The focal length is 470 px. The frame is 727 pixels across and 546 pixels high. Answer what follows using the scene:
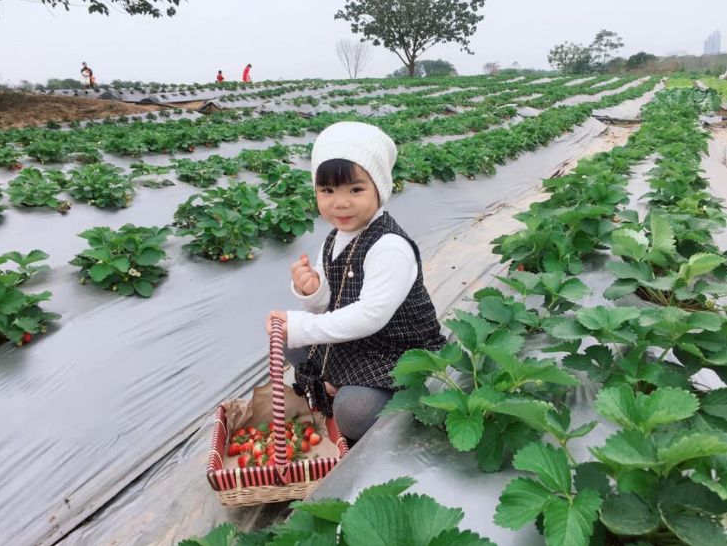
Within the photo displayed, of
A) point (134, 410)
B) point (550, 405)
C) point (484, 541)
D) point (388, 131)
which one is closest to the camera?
point (484, 541)

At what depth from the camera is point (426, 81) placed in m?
26.2

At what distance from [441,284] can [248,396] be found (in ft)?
5.66

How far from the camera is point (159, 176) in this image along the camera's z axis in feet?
16.2

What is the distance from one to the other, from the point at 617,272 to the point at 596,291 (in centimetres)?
41

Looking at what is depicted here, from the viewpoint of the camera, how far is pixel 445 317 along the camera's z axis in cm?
307

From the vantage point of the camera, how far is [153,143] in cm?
653

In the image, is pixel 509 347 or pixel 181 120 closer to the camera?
pixel 509 347

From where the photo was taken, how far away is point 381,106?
13.7 m

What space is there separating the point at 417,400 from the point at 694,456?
2.05 ft

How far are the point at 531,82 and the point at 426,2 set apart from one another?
16181 mm

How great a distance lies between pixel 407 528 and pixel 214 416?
5.88 ft

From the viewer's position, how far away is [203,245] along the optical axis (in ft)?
10.7

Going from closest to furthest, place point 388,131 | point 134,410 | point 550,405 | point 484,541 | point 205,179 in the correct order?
point 484,541
point 550,405
point 134,410
point 205,179
point 388,131

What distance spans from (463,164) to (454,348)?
17.1ft

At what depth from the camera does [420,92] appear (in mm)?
20268

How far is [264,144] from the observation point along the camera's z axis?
7697mm

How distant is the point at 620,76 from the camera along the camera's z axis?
36.4 m

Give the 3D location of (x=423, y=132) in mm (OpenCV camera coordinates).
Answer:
(1155, -2705, 8978)

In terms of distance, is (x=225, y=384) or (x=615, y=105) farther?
(x=615, y=105)

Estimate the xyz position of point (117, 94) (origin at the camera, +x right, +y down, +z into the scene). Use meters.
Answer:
(-9.39, -6.81, 17.79)

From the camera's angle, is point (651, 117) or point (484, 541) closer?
point (484, 541)

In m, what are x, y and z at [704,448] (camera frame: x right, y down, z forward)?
(0.52, 0.27, 0.71)
